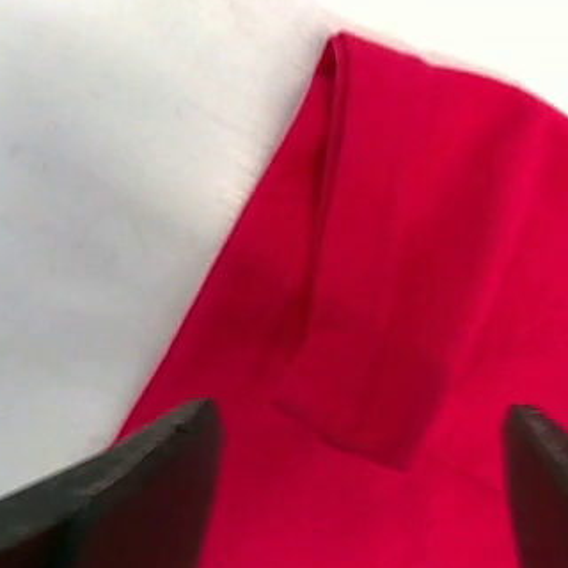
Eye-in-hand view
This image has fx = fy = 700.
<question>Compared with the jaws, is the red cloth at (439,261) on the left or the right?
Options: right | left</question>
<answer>right</answer>
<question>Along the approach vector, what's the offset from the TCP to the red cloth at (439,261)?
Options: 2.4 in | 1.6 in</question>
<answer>2.4 in</answer>
